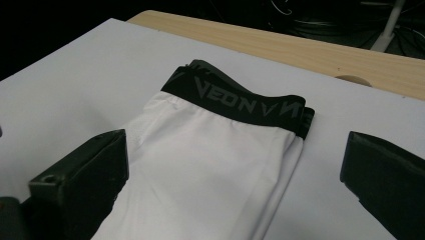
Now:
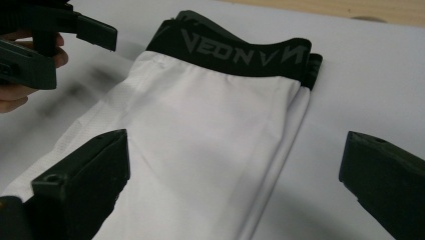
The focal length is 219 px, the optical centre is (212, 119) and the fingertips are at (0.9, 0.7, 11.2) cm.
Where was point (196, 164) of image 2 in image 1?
[202, 199]
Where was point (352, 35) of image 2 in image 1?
[340, 94]
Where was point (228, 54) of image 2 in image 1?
[233, 102]
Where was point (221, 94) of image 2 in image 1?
[226, 137]
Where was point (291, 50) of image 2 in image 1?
[288, 105]
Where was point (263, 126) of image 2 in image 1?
[261, 170]
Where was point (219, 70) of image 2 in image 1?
[225, 115]
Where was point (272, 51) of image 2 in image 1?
[272, 103]
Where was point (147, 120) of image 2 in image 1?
[158, 155]
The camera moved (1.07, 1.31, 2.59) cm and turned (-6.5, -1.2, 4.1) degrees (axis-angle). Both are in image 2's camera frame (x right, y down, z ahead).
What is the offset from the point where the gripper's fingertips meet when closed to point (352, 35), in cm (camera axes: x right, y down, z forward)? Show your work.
In image 1: (340, 94)
Lens distortion: small
Corrected for the turn = (340, 94) rotated by (6.5, 1.2, -4.1) degrees = (346, 58)
Parallax in y = 58 - 35 = 23 px
Pixels from centre = 58 - 119 = -61 px
Depth = (focal length * move down - pixels from centre * move ahead) / parallax = (219 * 1.31 - (-61) * 2.59) / 23 = (286.89 - (-157.99)) / 23 = 444.88 / 23 = 19.3 cm
Right of the camera: about 12.5 cm
Down from the camera: about -7.6 cm
Offset = (right, down, depth) - fingertips = (12.5, -7.6, 19.3) - (0.9, 0.7, 11.2) = (11.6, -8.3, 8.1) cm
Would closing now pinch that exact spot? no
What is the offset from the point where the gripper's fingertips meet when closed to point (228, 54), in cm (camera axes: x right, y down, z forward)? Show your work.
In image 1: (233, 102)
Lens distortion: small
Corrected for the turn = (233, 102) rotated by (6.5, 1.2, -4.1) degrees = (236, 75)
Parallax in y = 75 - 54 = 21 px
Pixels from centre = 75 - 119 = -44 px
Depth = (focal length * move down - pixels from centre * move ahead) / parallax = (219 * 1.31 - (-44) * 2.59) / 21 = (286.89 - (-113.96)) / 21 = 400.85 / 21 = 19.1 cm
Right of the camera = (x - centre x) * depth / focal length = (228 - 212) * 19.1 / 219 = 1.4 cm
Down from the camera = (y - centre y) * depth / focal length = (54 - 119) * 19.1 / 219 = -5.7 cm
Offset = (right, down, depth) - fingertips = (1.4, -5.7, 19.1) - (0.9, 0.7, 11.2) = (0.5, -6.4, 7.9) cm
Would closing now pinch that exact spot? no
